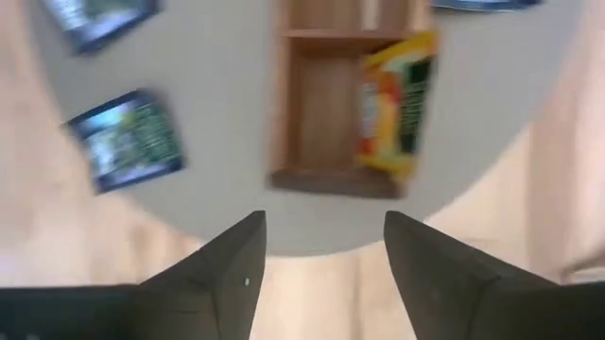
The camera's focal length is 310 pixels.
As far as I can tell, the orange packet at [392, 99] is 6.2 inches from the camera.
The lateral correction needed for the orange packet at [392, 99] is to the right.
